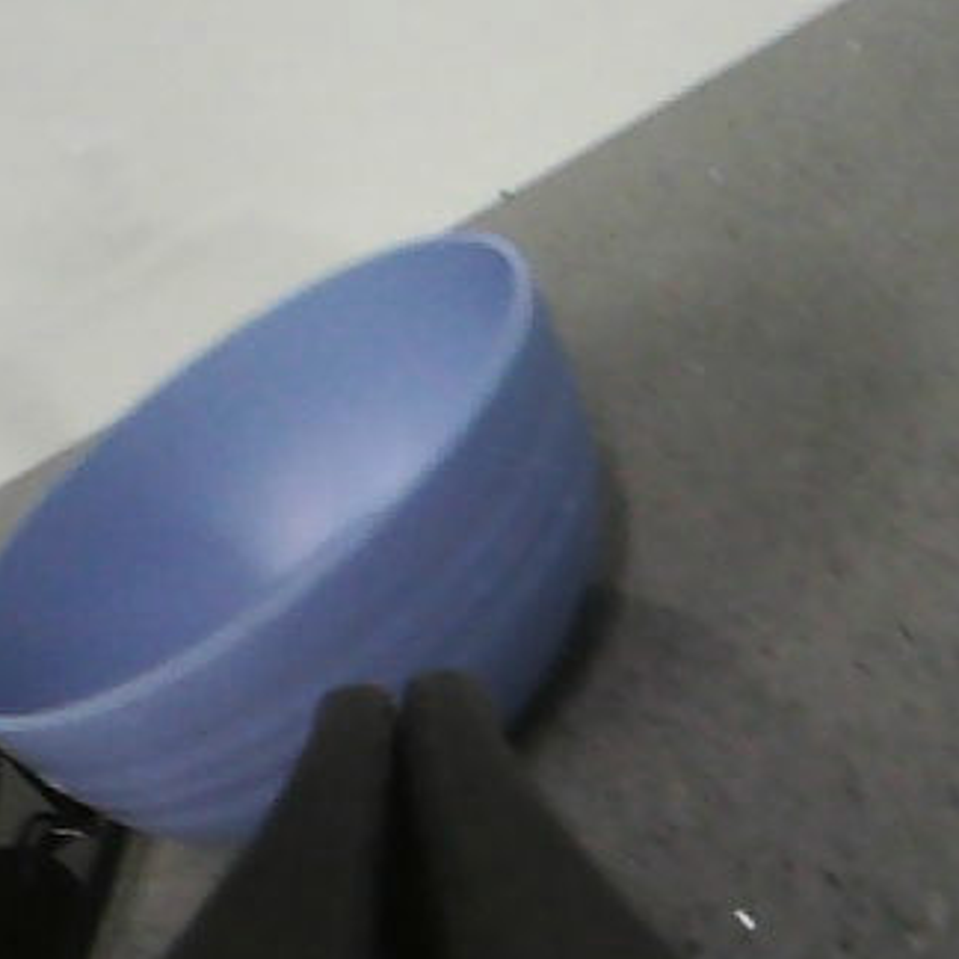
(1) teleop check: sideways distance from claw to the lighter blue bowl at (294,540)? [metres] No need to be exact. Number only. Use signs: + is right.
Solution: -0.03
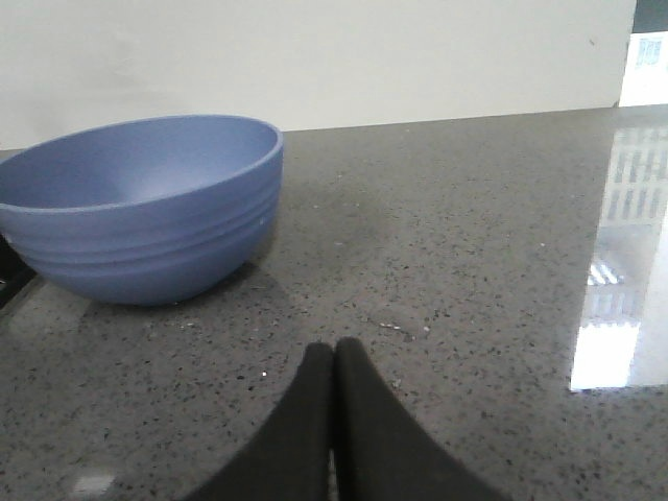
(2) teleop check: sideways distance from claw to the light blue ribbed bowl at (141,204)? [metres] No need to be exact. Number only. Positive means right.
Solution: -0.08
